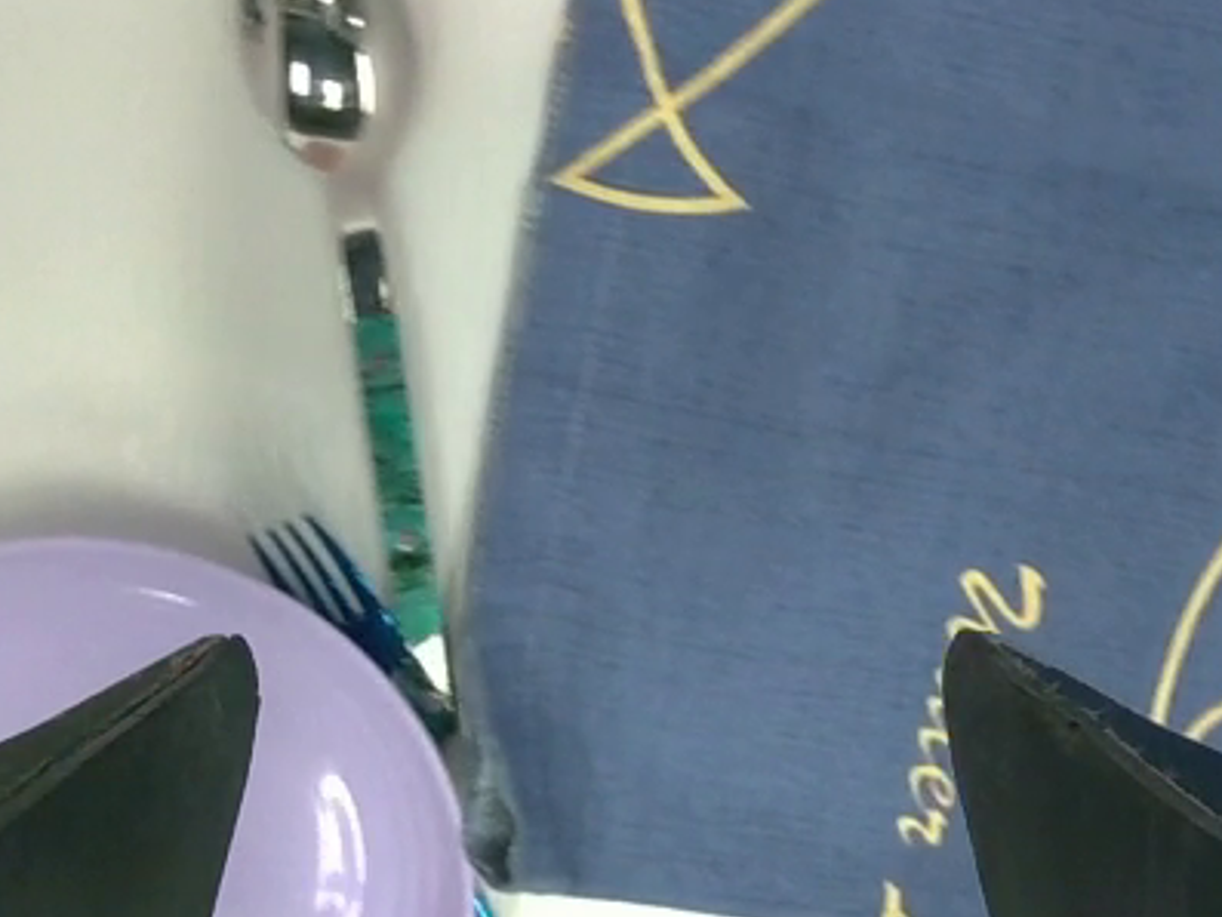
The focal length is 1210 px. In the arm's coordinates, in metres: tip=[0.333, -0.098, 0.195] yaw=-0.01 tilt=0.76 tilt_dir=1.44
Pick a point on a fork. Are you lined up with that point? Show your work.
Fork: pixel (309, 564)
Where the gripper would land if lowered straight down: (525, 506)
Offset right in the image ≈ -0.058 m
Offset up in the image ≈ -0.015 m
Image right, in the arm's axes = (cos(yaw), sin(yaw)) = (cos(-0.01), sin(-0.01)) = (1.000, -0.010)
Image up, in the arm's axes = (-sin(yaw), cos(yaw)) = (0.010, 1.000)
Move = offset right × image right + offset up × image up = -0.058 × (1.000, -0.010) + (-0.015) × (0.010, 1.000) = (-0.058, -0.014) m
Target = tip + move = (0.333, -0.098) + (-0.058, -0.014) = (0.275, -0.112) m
Length of the move = √((-0.058)² + (-0.014)²) = 0.060 m
Lined up (within 0.02 m)? 0.060 ≥ 0.02, so no
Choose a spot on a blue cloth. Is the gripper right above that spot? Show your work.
Blue cloth: pixel (1060, 278)
Where the gripper would land if lowered straight down: (525, 506)
Offset right in the image ≈ 0.145 m
Offset up in the image ≈ 0.061 m
Image right, in the arm's axes = (cos(yaw), sin(yaw)) = (cos(-0.01), sin(-0.01)) = (1.000, -0.010)
Image up, in the arm's axes = (-sin(yaw), cos(yaw)) = (0.010, 1.000)
Move = offset right × image right + offset up × image up = 0.145 × (1.000, -0.010) + 0.061 × (0.010, 1.000) = (0.146, 0.060) m
Target = tip + move = (0.333, -0.098) + (0.146, 0.060) = (0.479, -0.038) m
Length of the move = √(0.146² + 0.060²) = 0.158 m
Lined up (within 0.02 m)? 0.158 ≥ 0.02, so no
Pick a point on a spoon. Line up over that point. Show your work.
Spoon: pixel (330, 41)
Where the gripper would land if lowered straight down: (525, 506)
Offset right in the image ≈ -0.046 m
Offset up in the image ≈ 0.114 m
Image right, in the arm's axes = (cos(yaw), sin(yaw)) = (cos(-0.01), sin(-0.01)) = (1.000, -0.010)
Image up, in the arm's axes = (-sin(yaw), cos(yaw)) = (0.010, 1.000)
Move = offset right × image right + offset up × image up = -0.046 × (1.000, -0.010) + 0.114 × (0.010, 1.000) = (-0.045, 0.114) m
Target = tip + move = (0.333, -0.098) + (-0.045, 0.114) = (0.288, 0.016) m
Length of the move = √((-0.045)² + 0.114²) = 0.123 m
Lined up to begin with (within 0.02 m)? 0.123 ≥ 0.02, so no
